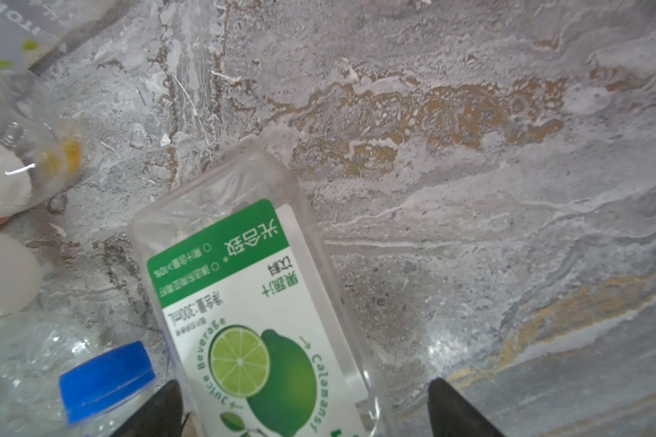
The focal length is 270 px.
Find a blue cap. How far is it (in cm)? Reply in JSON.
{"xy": [102, 382], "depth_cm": 9.8}
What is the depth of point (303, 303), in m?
0.089
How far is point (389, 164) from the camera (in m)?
0.126
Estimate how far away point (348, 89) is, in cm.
13.0
